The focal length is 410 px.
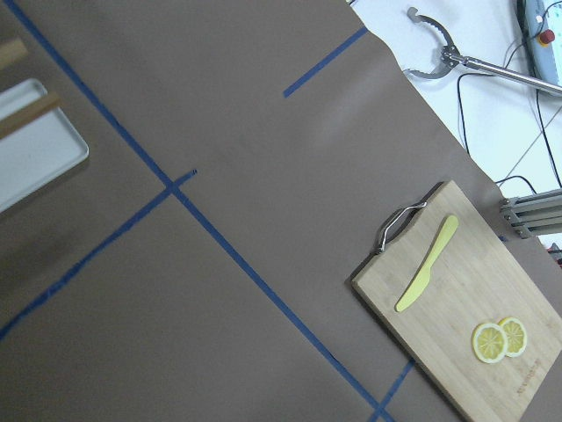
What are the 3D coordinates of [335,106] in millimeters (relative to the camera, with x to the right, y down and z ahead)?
(80, -159, 611)

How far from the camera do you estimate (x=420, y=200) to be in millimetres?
633

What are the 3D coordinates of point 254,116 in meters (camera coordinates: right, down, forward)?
(-0.038, -0.134, 0.566)

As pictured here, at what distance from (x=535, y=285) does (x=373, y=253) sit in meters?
0.295

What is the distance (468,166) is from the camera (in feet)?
2.214

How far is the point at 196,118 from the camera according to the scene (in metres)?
0.539

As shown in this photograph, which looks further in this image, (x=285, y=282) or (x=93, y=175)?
(x=285, y=282)

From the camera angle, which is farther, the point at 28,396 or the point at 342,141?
the point at 342,141

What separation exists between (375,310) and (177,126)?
0.365 meters

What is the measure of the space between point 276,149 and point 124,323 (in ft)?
0.961

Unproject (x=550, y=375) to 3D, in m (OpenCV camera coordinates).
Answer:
(0.434, 0.263, 0.656)

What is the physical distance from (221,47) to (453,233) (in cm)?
43.6

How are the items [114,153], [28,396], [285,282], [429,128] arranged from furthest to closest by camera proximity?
[429,128] → [285,282] → [114,153] → [28,396]

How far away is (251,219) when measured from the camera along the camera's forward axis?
21.29 inches

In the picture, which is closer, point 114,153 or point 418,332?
point 114,153

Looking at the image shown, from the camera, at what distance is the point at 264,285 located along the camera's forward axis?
53.2 centimetres

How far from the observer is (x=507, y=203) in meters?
0.670

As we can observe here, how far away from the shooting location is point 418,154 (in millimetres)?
646

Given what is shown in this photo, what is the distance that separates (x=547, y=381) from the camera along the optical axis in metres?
0.652

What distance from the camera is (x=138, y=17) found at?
53.5 centimetres

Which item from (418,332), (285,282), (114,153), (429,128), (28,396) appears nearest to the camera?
(28,396)

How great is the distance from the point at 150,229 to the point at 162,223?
0.016 meters

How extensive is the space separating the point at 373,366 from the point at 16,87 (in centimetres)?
56.9
